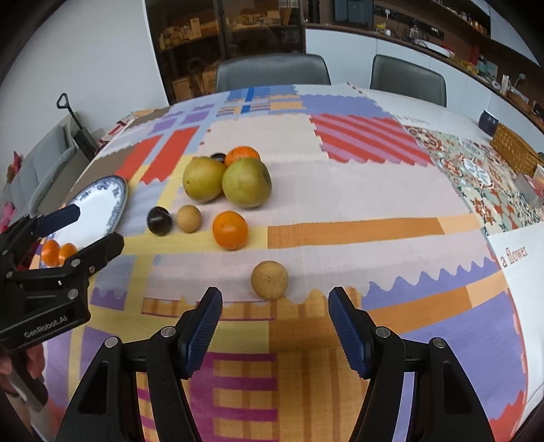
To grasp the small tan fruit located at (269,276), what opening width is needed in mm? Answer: about 26 millimetres
